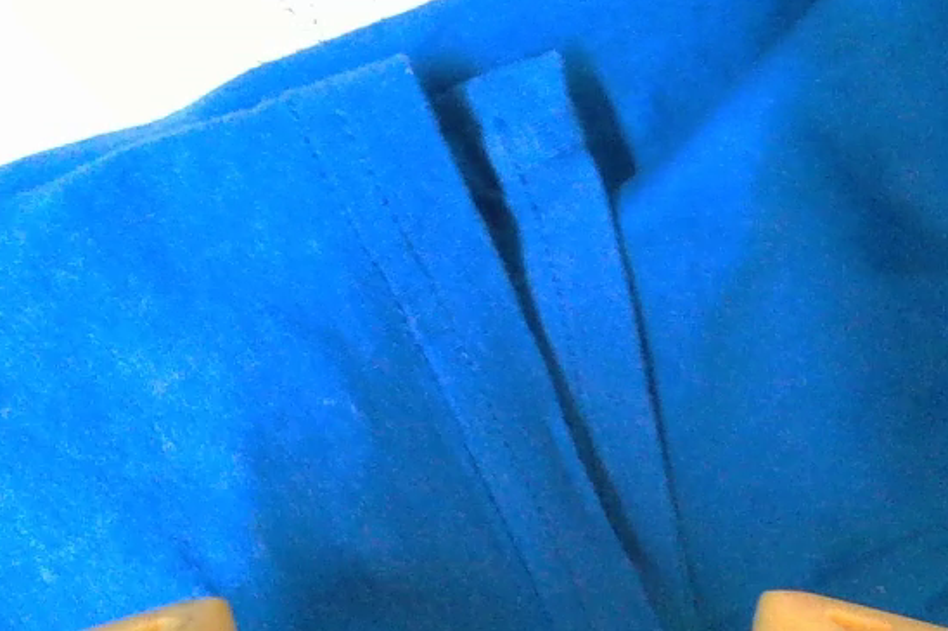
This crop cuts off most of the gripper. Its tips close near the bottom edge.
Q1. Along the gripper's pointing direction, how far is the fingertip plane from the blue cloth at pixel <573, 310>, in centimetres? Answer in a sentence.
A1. Measured along the approach axis, the fingertips are short of the blue cloth at pixel <573, 310> by 3.8cm.

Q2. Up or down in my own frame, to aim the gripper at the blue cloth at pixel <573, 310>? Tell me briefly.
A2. Move the gripper up.

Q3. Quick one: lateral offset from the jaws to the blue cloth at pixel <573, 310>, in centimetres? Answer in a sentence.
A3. The lateral offset of the blue cloth at pixel <573, 310> from the gripper fingertips is 1.4cm to the right.

